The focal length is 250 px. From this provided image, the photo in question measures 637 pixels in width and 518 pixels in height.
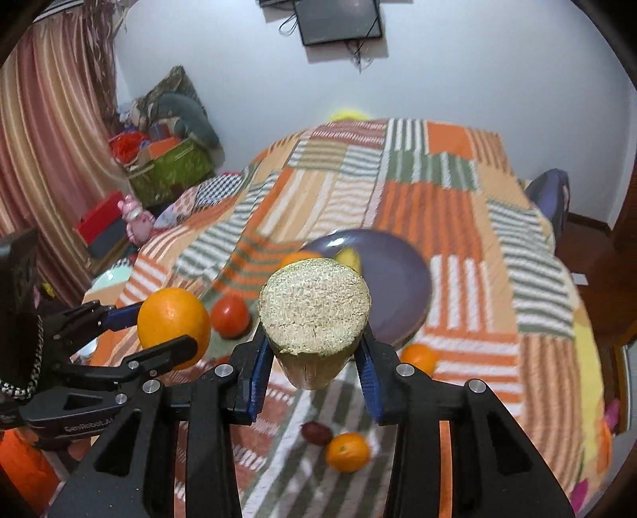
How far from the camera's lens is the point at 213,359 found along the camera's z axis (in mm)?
261

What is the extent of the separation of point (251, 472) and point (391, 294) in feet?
0.774

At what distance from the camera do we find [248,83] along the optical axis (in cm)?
111.3

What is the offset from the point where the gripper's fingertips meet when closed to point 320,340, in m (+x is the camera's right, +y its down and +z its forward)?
(0.002, -0.010, -0.046)

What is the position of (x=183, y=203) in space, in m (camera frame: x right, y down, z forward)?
(-0.567, -0.269, 0.967)

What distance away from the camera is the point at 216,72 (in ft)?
3.533

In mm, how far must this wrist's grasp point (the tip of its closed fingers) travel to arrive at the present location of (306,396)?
118

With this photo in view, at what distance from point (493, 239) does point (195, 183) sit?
1.616 metres

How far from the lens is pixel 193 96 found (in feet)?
3.879

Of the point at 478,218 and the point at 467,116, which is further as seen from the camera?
the point at 467,116

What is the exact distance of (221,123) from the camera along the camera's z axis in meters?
1.343

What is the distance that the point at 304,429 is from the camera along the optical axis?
0.173 metres

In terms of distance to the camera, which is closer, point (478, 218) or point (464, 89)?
point (478, 218)

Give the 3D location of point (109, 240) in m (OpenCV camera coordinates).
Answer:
(-0.850, -0.103, 0.774)

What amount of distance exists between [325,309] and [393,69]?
131.7 centimetres

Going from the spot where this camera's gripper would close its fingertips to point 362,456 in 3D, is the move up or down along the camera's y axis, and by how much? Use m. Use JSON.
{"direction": "down", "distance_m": 0.108}

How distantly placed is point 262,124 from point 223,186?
27.44 inches

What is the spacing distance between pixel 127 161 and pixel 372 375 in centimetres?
180.7

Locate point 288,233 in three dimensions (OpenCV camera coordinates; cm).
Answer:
(-3.8, -5.1, 40.9)

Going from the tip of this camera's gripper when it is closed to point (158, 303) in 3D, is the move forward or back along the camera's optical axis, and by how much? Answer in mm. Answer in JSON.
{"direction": "forward", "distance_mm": 21}

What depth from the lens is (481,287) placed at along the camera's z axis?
0.244 m

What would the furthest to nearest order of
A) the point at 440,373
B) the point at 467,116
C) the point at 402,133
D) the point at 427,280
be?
1. the point at 467,116
2. the point at 402,133
3. the point at 427,280
4. the point at 440,373

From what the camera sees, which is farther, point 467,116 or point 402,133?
point 467,116

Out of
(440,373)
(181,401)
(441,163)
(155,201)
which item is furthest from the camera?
(155,201)

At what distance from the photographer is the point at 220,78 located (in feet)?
3.623

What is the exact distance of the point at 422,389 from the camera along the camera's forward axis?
64 millimetres

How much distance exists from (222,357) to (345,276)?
0.224 m
